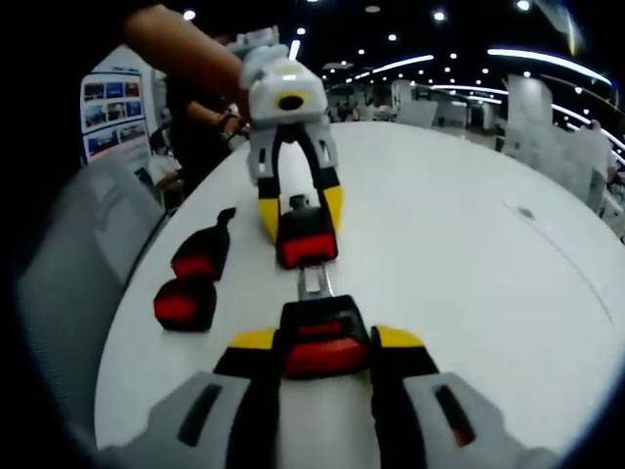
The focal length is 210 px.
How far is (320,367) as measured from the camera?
90 mm

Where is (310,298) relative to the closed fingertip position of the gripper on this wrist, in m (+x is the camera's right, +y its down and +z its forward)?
(-0.011, -0.017, 0.025)

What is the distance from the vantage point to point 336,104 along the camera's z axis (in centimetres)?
470.3

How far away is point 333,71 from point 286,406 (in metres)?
6.311

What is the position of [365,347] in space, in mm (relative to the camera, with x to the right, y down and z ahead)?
(24, 55, 93)

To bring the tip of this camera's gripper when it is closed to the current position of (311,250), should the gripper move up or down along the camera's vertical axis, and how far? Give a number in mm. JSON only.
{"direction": "up", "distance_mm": 52}

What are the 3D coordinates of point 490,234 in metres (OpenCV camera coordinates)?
(0.210, -0.005, 0.187)

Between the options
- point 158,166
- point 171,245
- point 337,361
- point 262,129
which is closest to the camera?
point 337,361

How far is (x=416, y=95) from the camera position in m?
4.155

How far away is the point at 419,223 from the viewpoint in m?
0.220

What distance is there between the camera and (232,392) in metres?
0.048

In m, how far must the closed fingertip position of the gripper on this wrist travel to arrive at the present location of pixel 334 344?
0.035

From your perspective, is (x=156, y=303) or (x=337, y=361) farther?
(x=156, y=303)

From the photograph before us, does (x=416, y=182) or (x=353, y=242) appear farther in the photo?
(x=416, y=182)

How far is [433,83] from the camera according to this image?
369.8 cm

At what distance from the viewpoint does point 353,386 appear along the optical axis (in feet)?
0.312

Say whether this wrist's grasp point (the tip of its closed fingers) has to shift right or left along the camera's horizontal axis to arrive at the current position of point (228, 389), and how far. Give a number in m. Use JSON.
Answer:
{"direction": "left", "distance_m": 0.034}

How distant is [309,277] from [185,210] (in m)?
0.313

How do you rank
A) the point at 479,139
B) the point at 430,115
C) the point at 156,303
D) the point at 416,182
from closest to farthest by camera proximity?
the point at 156,303, the point at 416,182, the point at 430,115, the point at 479,139

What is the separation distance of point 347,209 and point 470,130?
6021mm

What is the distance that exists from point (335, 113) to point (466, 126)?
357.0cm

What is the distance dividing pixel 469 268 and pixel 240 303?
8.09 inches

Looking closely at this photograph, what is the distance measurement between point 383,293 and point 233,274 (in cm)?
13.5

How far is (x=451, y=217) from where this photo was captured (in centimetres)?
22.5

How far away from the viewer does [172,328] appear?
0.123 metres

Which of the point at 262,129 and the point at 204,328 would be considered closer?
the point at 204,328

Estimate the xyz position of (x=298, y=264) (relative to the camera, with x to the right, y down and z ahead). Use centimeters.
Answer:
(-1.8, 2.1, 17.5)
